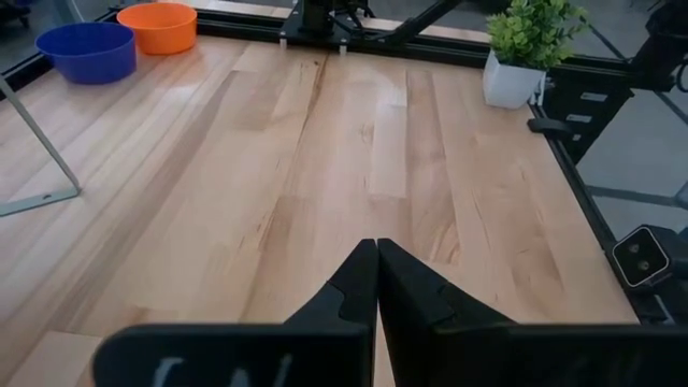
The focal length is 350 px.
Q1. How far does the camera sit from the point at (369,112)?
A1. 19.9 in

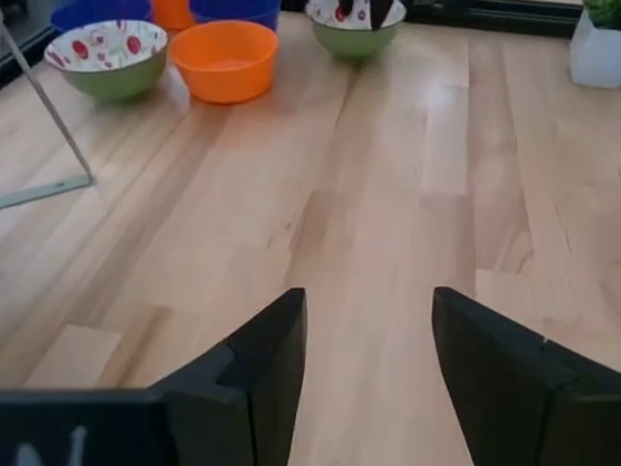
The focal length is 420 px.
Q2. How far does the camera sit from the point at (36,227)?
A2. 14.1 in

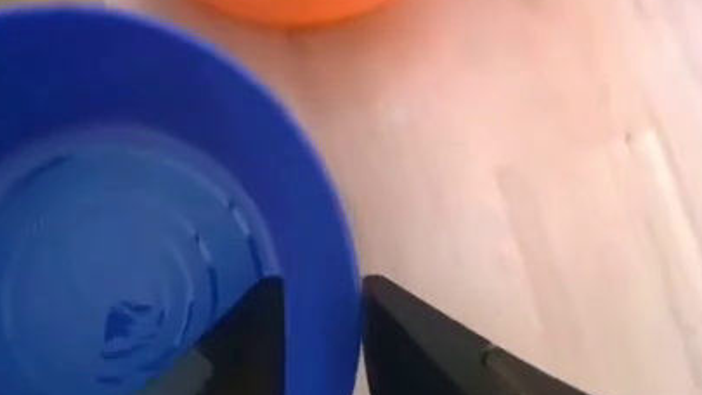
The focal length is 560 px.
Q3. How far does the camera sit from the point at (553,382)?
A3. 2.7 in

